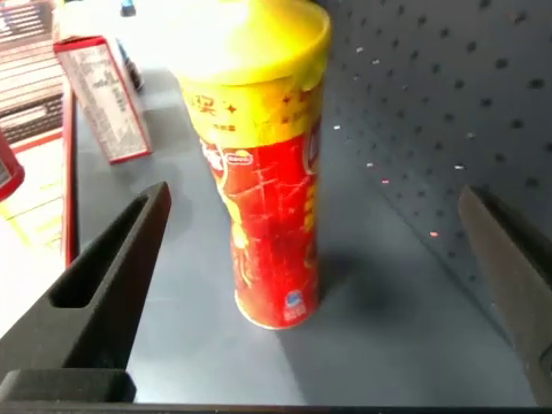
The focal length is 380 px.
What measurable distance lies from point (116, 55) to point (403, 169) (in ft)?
0.970

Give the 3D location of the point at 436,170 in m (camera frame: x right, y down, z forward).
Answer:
(0.133, -0.030, 0.308)

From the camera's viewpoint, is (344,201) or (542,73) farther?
(344,201)

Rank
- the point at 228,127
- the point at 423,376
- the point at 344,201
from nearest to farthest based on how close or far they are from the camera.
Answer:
1. the point at 228,127
2. the point at 423,376
3. the point at 344,201

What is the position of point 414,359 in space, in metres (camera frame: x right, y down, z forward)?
(0.103, 0.114, 0.278)

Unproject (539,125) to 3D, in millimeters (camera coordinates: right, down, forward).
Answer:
(152, -47, 212)

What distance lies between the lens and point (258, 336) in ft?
0.975

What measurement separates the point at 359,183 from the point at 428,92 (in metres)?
0.139

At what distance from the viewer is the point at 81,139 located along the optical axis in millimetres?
469

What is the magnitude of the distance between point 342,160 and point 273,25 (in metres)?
0.319

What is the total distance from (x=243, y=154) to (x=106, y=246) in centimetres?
7.8

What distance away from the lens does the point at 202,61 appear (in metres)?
0.132

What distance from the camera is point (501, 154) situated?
9.52 inches

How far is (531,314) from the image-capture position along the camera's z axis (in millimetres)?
84

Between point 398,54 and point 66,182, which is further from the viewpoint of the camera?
point 66,182

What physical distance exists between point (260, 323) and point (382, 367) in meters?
0.096

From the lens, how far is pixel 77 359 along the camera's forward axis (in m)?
0.069

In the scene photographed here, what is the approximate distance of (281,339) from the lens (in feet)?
0.965

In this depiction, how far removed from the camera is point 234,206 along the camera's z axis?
190 mm

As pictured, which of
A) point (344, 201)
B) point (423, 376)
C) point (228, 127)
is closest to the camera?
point (228, 127)

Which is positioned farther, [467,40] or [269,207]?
[467,40]

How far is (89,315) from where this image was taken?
0.245 feet

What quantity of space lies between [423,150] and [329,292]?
0.479 feet
